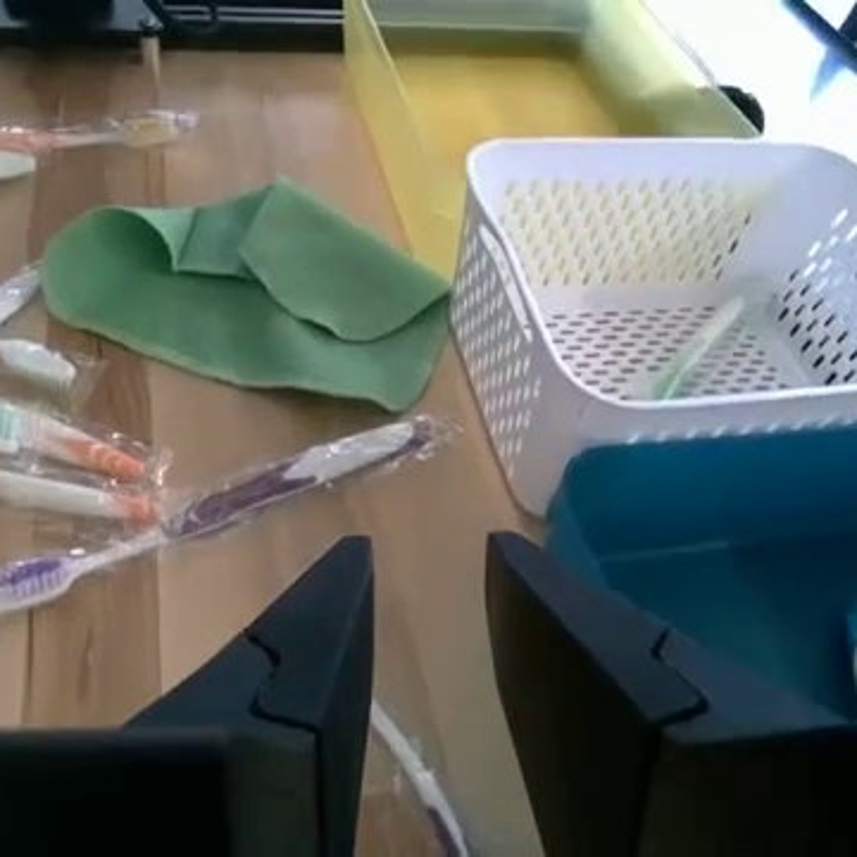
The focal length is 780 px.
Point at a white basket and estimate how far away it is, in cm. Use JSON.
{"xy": [624, 229], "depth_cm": 36.9}
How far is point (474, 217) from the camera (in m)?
0.307
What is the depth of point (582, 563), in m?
0.230
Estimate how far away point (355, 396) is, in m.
0.327
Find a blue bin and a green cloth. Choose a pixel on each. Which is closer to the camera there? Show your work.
Blue bin: at (746, 532), depth ≈ 30.7 cm
Green cloth: at (244, 286), depth ≈ 36.5 cm
Compare the depths: 30.7 < 36.5
Answer: blue bin
